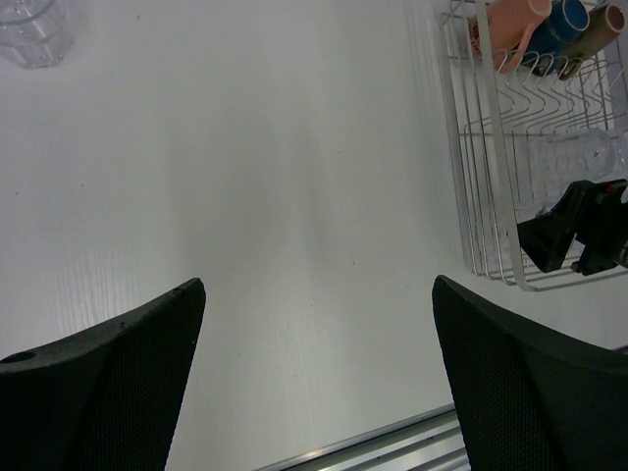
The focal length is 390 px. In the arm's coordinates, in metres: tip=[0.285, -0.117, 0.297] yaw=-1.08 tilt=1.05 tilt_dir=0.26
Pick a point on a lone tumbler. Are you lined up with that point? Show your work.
Lone tumbler: at (29, 30)
Where the gripper would land if lowered straight down: (218, 286)
Offset right in the image ≈ -0.165 m
Offset up in the image ≈ 0.205 m
Image right, in the arm's axes = (cos(yaw), sin(yaw)) = (cos(-1.08), sin(-1.08)) = (0.471, -0.882)
Image up, in the arm's axes = (-sin(yaw), cos(yaw)) = (0.882, 0.471)
Move = offset right × image right + offset up × image up = -0.165 × (0.471, -0.882) + 0.205 × (0.882, 0.471) = (0.103, 0.242) m
New position = tip + move = (0.285, -0.117) + (0.103, 0.242) = (0.388, 0.125) m
Length of the move = √(0.103² + 0.242²) = 0.263 m
Lined up (within 0.02 m)? 0.263 ≥ 0.02, so no
